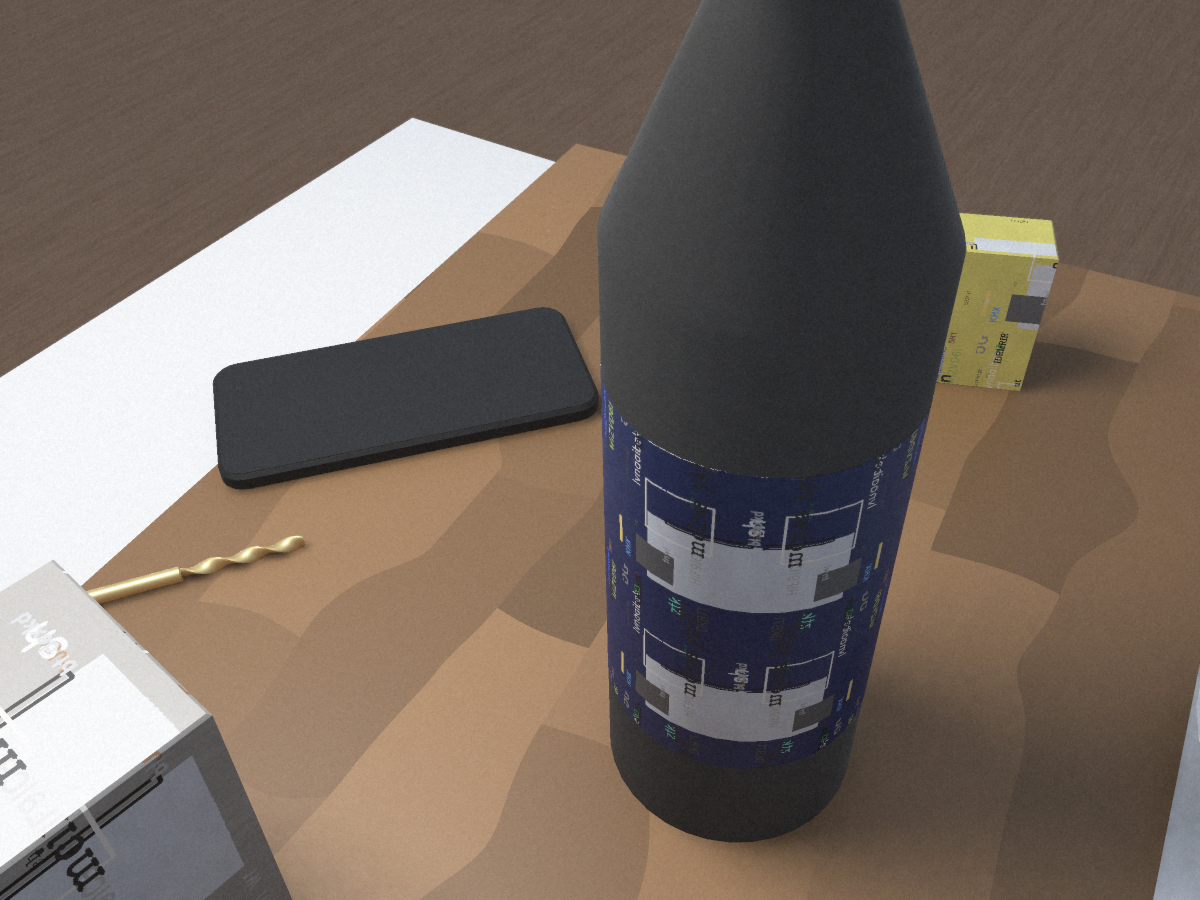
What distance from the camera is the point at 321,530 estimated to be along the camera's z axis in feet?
1.428

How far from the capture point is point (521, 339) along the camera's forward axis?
50.6cm

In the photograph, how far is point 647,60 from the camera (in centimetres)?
245.5

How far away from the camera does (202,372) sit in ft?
1.665

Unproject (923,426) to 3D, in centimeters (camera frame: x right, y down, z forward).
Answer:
(7.1, -0.5, 25.3)

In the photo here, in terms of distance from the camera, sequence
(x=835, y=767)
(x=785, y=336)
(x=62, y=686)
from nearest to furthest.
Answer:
(x=785, y=336) < (x=62, y=686) < (x=835, y=767)

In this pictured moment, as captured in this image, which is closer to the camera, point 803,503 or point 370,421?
point 803,503

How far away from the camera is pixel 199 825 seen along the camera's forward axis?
250 mm

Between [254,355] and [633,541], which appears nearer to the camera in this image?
[633,541]

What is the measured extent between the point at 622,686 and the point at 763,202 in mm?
161

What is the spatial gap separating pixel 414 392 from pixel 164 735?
261mm

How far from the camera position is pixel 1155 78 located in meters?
2.345

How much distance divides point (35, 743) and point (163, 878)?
42mm

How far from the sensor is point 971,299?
0.460m

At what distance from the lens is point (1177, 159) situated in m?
2.104

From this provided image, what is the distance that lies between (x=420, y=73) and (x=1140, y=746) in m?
2.319

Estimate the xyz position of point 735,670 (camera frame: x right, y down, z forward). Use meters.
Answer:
(0.033, 0.054, 0.283)
